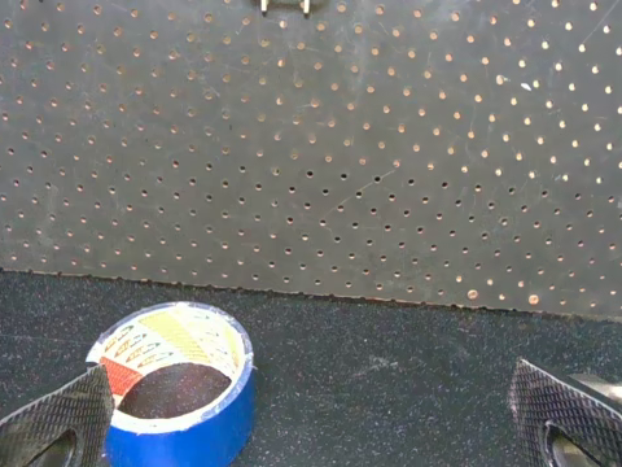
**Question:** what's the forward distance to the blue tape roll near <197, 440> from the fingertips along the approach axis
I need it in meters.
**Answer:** 0.060

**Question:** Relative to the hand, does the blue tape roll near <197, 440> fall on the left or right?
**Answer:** left

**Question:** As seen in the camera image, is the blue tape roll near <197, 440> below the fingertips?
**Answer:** yes

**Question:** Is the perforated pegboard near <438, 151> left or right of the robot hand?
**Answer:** right

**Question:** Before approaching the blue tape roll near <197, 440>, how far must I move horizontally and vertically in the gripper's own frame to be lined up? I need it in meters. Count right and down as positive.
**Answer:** -0.056, 0.111

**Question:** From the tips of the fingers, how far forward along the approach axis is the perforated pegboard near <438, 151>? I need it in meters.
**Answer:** 0.232

